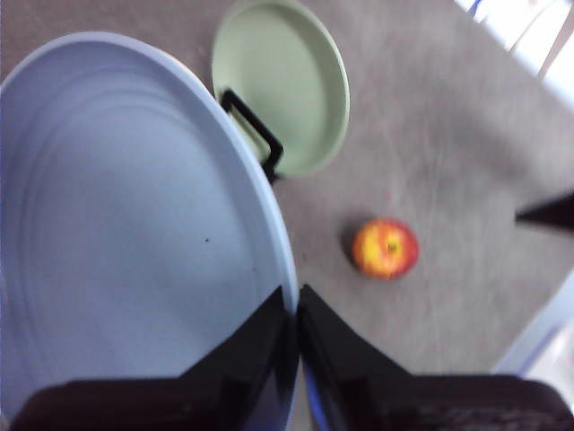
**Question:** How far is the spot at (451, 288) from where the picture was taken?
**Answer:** About 54.4 centimetres from the camera.

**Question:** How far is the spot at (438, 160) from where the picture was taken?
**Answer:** About 63.1 centimetres from the camera.

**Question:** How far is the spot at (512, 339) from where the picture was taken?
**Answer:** About 53.3 centimetres from the camera.

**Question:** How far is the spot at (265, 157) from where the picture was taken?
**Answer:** About 49.2 centimetres from the camera.

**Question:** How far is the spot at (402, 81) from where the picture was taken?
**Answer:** About 68.0 centimetres from the camera.

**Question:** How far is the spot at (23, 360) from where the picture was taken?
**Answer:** About 19.4 centimetres from the camera.

